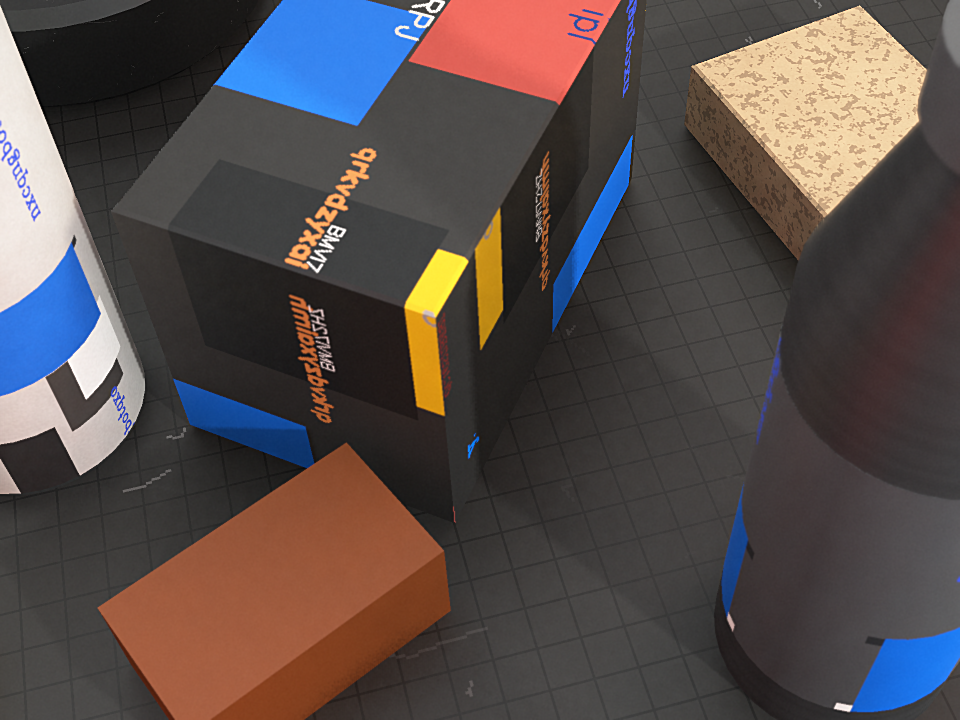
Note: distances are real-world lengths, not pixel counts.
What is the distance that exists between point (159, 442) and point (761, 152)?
0.549 feet

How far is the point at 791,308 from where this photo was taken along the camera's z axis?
0.199m

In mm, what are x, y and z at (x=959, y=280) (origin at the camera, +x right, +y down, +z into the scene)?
(61, -10, 169)

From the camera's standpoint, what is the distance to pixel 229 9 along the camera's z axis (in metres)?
0.393

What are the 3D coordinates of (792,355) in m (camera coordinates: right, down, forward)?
(0.047, -0.001, 0.200)

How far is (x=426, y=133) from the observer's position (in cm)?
26.7

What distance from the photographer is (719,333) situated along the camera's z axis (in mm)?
331

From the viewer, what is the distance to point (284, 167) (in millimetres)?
263

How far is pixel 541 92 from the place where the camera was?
274mm

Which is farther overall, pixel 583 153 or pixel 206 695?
pixel 583 153

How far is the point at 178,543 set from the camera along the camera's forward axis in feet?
0.983

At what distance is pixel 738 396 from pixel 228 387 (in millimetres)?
121

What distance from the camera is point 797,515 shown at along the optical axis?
8.54 inches

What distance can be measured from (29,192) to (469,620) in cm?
12.6

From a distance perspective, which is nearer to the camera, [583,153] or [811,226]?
[583,153]

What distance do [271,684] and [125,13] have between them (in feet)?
0.664

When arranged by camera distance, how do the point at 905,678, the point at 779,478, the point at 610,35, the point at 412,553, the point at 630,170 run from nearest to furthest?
the point at 779,478, the point at 905,678, the point at 412,553, the point at 610,35, the point at 630,170
